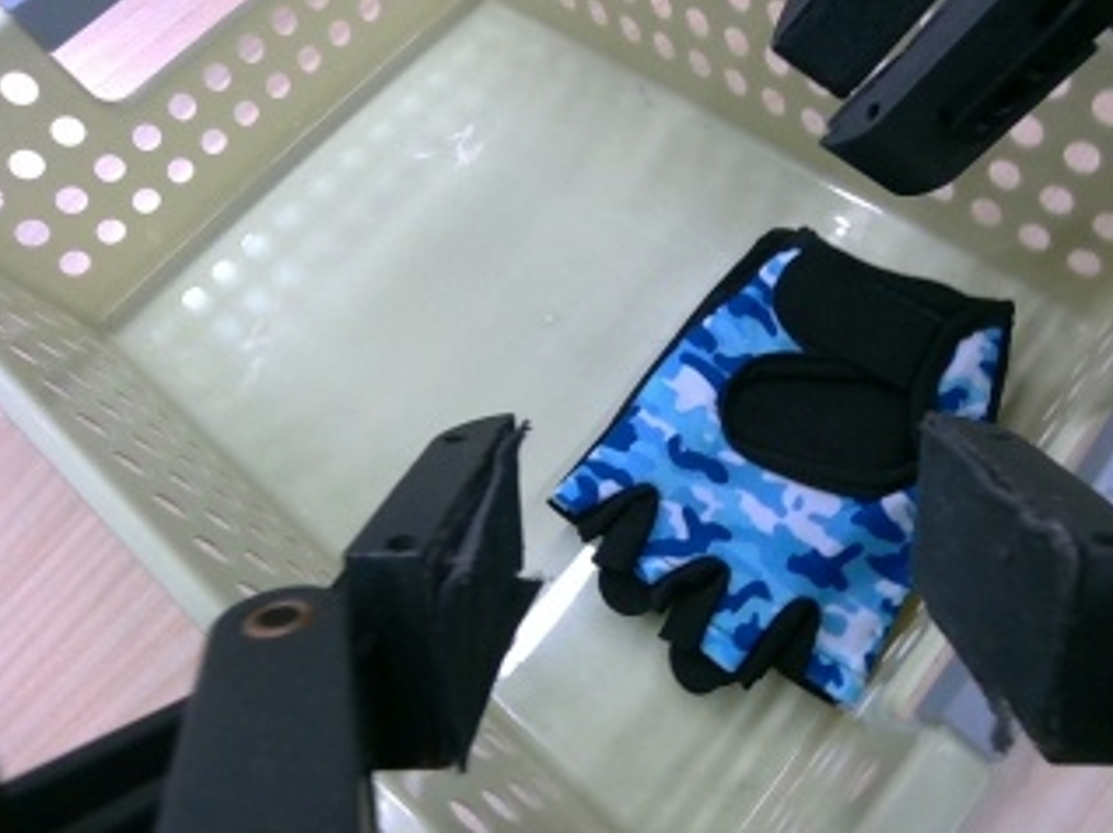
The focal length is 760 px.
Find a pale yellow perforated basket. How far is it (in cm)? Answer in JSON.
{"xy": [386, 232], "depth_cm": 26.6}
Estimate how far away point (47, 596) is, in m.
0.225
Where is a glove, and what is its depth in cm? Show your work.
Location: (736, 491)
Endpoints: (673, 665), (864, 264)
Size in the image = √((864 − 673)² + (665 − 264)²) = 444 px
Actual size ≈ 11.7 cm
Depth = focal length × actual size ÷ size in the image = 760 × 11.7 ÷ 444 = 20.0 cm
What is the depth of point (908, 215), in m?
0.242
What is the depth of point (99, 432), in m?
0.167
